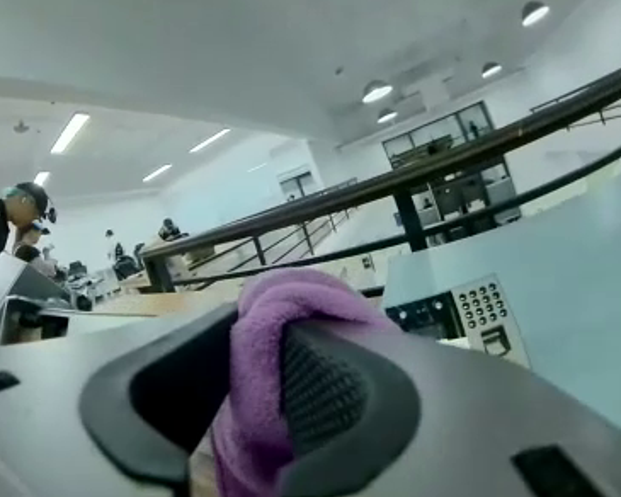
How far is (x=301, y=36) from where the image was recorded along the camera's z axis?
9.510 feet

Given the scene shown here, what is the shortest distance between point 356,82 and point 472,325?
5.453 meters

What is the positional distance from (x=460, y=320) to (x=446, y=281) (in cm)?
31.7

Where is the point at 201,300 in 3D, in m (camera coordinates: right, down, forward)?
(-0.445, 0.234, 1.042)

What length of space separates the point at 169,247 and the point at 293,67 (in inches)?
143.80

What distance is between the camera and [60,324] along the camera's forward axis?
130 millimetres

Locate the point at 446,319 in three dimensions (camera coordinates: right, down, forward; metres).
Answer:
(0.170, 0.093, 0.326)

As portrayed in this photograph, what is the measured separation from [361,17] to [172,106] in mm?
3123

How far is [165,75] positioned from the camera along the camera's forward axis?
1.680m

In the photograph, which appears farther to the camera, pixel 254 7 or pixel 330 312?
pixel 254 7

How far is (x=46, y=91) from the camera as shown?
903 mm

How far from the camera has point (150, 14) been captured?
140.9cm

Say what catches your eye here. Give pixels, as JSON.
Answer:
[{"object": "cloth", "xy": [269, 334]}]

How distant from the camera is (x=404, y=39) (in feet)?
11.840

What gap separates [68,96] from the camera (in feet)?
3.472

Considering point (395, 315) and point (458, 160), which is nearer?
point (395, 315)

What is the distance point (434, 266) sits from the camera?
27.67 inches

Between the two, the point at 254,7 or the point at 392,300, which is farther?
the point at 254,7
